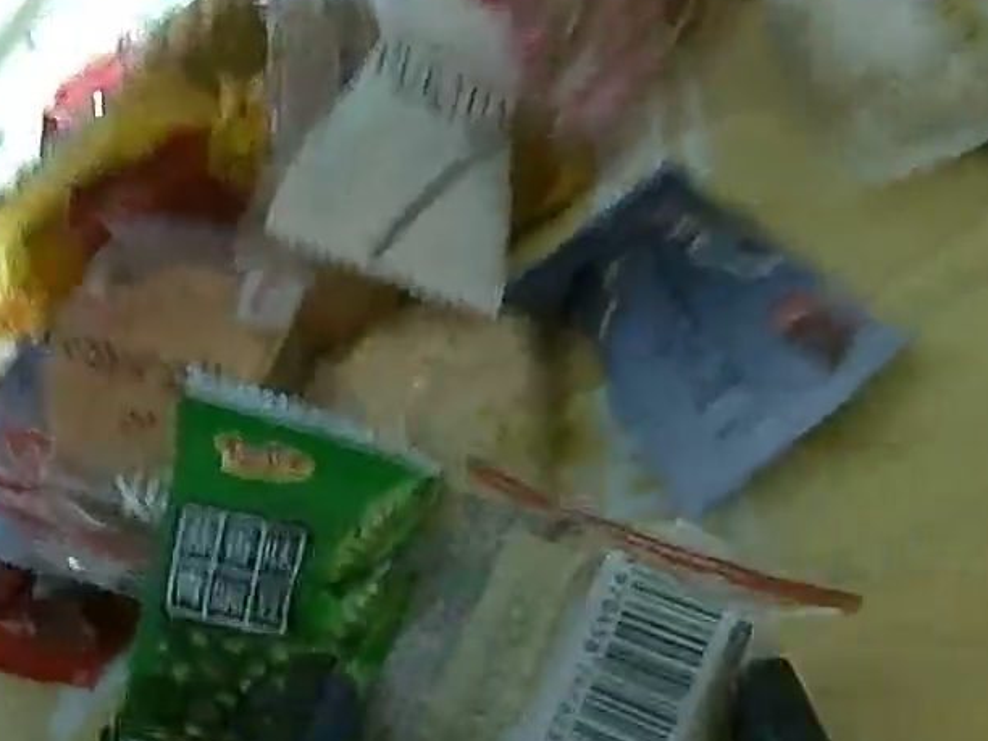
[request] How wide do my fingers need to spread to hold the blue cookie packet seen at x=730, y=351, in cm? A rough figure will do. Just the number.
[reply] 4
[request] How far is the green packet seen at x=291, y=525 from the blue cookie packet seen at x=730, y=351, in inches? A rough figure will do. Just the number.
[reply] 3
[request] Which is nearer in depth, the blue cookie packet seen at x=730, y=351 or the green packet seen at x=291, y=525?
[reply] green packet
